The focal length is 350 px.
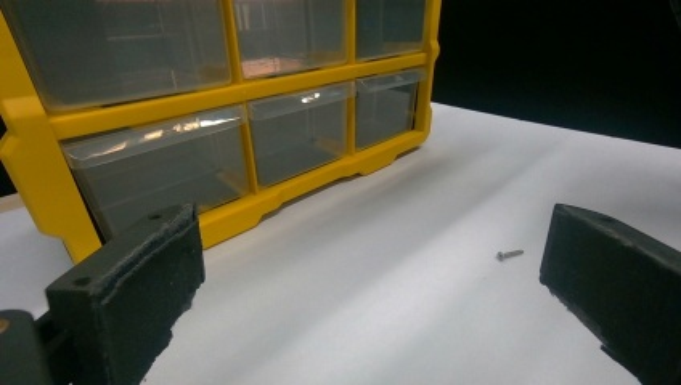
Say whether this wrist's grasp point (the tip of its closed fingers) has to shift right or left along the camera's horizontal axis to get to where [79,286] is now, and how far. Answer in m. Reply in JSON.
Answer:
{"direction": "left", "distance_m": 0.053}

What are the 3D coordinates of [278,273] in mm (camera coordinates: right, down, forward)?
(-46, 60, 260)

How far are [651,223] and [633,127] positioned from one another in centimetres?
29.1

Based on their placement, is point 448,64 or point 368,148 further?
point 448,64

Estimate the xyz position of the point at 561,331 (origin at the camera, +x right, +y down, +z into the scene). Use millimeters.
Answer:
(136, 86, 214)

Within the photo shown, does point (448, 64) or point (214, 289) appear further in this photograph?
point (448, 64)

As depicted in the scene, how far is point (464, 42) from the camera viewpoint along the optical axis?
634 millimetres

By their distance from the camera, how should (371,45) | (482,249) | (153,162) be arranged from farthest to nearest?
(371,45)
(482,249)
(153,162)

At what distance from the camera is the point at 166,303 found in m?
0.075

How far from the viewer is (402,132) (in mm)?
437

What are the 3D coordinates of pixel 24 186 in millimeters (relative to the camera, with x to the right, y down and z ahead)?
(-171, -3, 188)

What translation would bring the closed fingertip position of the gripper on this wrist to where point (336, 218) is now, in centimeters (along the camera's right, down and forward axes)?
(-1.3, 1.7, 20.8)

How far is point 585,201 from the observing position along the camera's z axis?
34.5 centimetres

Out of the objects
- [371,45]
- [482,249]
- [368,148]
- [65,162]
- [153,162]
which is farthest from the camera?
[368,148]

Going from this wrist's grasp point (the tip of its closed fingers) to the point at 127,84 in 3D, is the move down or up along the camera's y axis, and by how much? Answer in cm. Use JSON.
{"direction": "up", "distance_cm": 7.5}

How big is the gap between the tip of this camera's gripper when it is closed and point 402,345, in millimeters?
128

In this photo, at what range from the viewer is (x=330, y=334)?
0.699 ft

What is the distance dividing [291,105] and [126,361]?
0.251 m

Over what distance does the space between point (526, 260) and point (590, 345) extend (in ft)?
0.246

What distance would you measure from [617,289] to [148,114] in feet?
0.806

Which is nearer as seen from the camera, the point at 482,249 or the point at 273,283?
the point at 273,283

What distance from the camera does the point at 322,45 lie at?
1.004 feet

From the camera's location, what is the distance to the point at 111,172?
0.227 meters

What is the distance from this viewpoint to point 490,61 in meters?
0.617

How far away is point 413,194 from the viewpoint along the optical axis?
0.359 metres

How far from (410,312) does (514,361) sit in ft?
0.211

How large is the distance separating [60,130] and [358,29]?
0.251 meters
